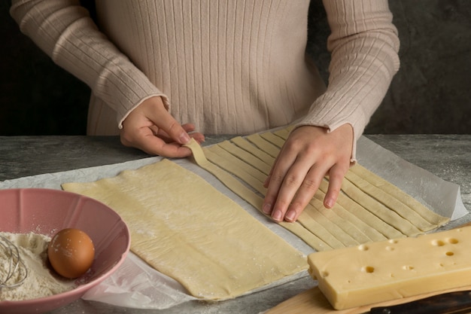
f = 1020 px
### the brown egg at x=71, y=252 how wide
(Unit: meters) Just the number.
0.044

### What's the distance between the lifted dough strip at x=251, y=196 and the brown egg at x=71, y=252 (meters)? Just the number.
0.281

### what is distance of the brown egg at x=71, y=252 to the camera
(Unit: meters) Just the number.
0.957

